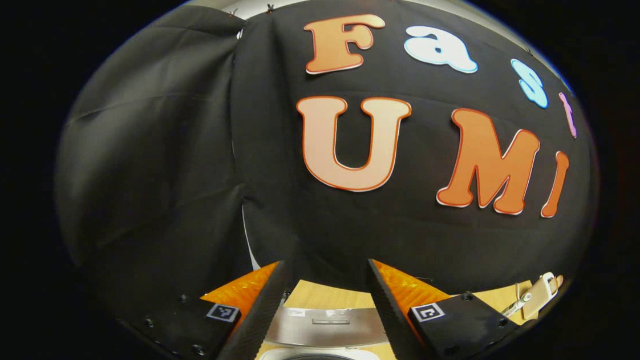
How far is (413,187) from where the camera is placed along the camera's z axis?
46.8 centimetres

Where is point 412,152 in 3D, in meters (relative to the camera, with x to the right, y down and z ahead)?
(0.248, -0.087, 0.446)

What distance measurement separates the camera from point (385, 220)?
0.53m

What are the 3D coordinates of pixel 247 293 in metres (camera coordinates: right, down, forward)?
(-0.046, 0.080, 0.088)

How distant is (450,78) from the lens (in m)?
0.34

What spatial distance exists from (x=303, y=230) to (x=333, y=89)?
585 millimetres

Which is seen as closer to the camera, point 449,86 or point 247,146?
point 449,86

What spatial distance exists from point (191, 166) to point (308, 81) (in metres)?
0.48

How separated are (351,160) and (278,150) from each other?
0.27 m

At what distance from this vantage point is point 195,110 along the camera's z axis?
46.1 cm

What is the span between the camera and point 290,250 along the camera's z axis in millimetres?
768

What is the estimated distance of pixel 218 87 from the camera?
52.7 centimetres

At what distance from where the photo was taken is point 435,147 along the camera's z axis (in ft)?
1.37

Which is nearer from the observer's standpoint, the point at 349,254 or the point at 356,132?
the point at 356,132

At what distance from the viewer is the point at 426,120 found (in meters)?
0.41

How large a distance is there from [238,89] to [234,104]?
6.8 centimetres

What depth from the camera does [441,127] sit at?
0.40 metres

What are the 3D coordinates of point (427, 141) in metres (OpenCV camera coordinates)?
(0.287, -0.122, 0.421)

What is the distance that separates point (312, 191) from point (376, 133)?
299mm

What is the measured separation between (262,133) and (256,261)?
0.72m
